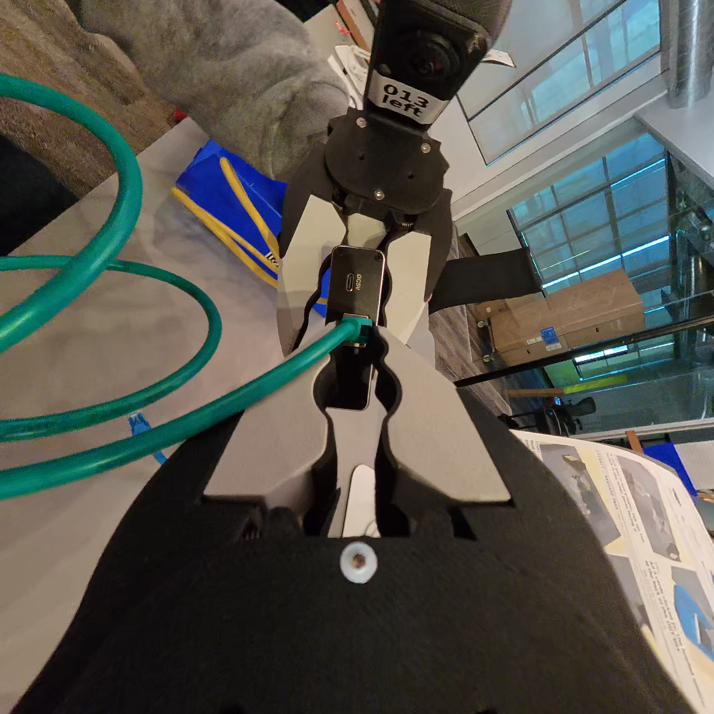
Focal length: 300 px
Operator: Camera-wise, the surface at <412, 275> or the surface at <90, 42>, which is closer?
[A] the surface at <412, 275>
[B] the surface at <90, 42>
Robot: A
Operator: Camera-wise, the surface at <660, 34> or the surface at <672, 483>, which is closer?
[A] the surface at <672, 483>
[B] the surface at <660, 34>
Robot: A
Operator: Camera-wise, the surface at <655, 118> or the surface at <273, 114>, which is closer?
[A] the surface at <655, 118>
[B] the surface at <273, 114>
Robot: B
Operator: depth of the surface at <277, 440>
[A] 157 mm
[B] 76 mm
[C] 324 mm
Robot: B
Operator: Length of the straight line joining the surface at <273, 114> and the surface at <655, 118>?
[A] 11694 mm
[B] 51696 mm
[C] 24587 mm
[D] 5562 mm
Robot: D
